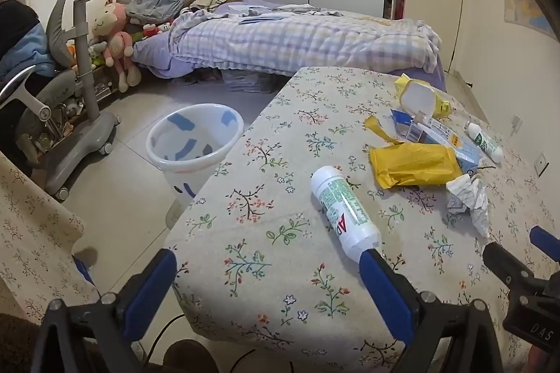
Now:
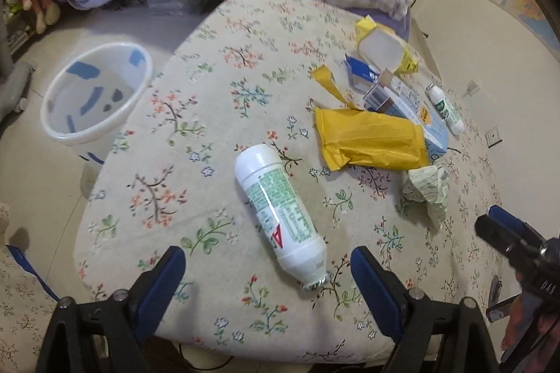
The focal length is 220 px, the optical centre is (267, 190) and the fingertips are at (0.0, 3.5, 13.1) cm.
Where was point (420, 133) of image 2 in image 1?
[452, 153]
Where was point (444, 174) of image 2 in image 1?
[479, 184]
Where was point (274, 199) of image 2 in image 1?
[339, 197]
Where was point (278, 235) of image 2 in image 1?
[342, 222]
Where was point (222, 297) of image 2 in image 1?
[294, 278]
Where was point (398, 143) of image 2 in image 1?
[433, 162]
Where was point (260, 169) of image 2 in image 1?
[328, 179]
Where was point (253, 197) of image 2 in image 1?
[324, 199]
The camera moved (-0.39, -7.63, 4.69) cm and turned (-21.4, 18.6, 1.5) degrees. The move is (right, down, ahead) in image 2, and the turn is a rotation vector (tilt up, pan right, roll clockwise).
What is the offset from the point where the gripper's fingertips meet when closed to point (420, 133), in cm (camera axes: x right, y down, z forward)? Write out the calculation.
In image 1: (452, 153)
Lens distortion: large, but it has little effect on this depth
Corrected for the turn = (452, 153) rotated by (21.4, -18.6, -1.5) degrees = (366, 71)
Shift in y = 71 - 133 = -62 px
Pixels from centre = 71 - 190 = -119 px
Depth = (focal length * move down - pixels from centre * move ahead) / shift = (220 * (-7.63) - (-119) * 4.69) / (-62) = (-1678.6 - (-558.11)) / (-62) = -1120.49 / (-62) = 18.1 cm
Right of the camera: about 15.7 cm
Down from the camera: about -5.8 cm
Offset = (right, down, depth) - fingertips = (15.7, -5.8, 18.1) - (0.0, 3.5, 13.1) = (15.7, -9.3, 5.0) cm
Would closing now pinch that exact spot? no
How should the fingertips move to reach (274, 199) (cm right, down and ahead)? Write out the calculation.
In image 1: (339, 197)
Lens distortion: small
Corrected for the turn = (339, 197) rotated by (21.4, -18.6, -1.5) degrees = (265, 112)
Shift in y = 112 - 199 = -87 px
Pixels from centre = 112 - 190 = -78 px
Depth = (focal length * move down - pixels from centre * move ahead) / shift = (220 * (-7.63) - (-78) * 4.69) / (-87) = (-1678.6 - (-365.82)) / (-87) = -1312.78 / (-87) = 15.1 cm
Right of the camera = (x - centre x) * depth / focal length = (274 - 267) * 15.1 / 220 = 0.5 cm
Down from the camera = (y - centre y) * depth / focal length = (199 - 190) * 15.1 / 220 = 0.6 cm
Offset = (right, down, depth) - fingertips = (0.5, 0.6, 15.1) - (0.0, 3.5, 13.1) = (0.5, -2.9, 2.0) cm
Would closing now pinch that exact spot? no
